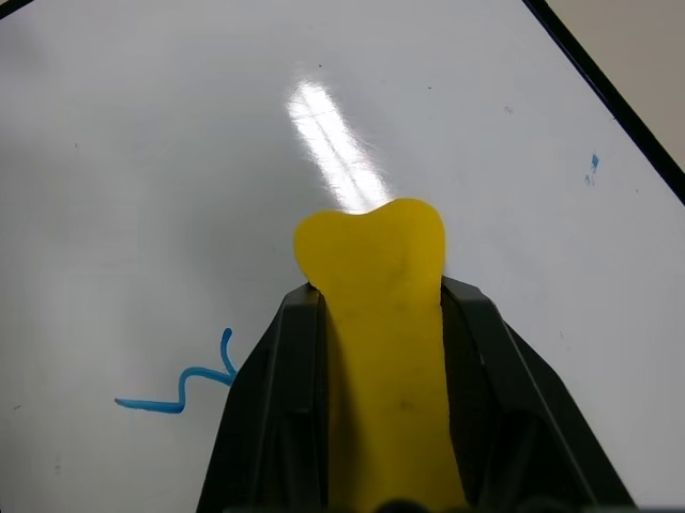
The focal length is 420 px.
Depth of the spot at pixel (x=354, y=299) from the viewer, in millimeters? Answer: 90 mm
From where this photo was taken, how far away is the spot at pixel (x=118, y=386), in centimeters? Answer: 11.6 cm
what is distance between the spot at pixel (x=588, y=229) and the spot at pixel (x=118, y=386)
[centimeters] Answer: 13.4 cm
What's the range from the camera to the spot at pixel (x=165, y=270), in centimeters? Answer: 12.0 cm
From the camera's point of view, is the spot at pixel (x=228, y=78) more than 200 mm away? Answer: no
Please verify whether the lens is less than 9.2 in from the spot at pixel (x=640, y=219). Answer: yes
